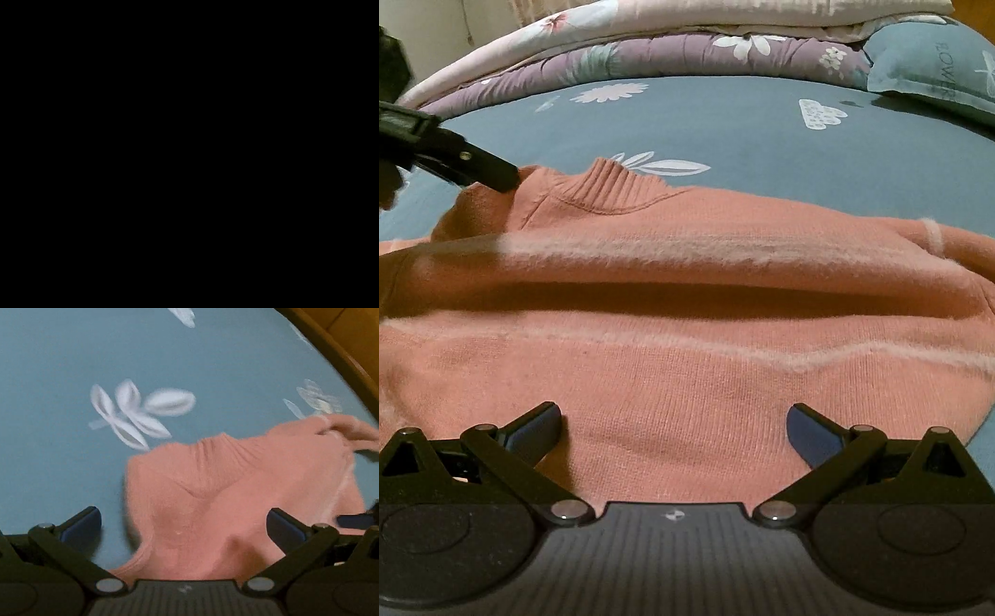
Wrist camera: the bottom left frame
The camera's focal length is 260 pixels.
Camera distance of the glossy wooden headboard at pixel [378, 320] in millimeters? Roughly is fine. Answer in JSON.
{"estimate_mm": 536}
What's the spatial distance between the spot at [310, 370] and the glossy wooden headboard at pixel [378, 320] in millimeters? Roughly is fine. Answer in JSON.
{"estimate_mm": 354}
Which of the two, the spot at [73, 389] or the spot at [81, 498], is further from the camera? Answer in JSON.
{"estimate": "spot at [73, 389]"}
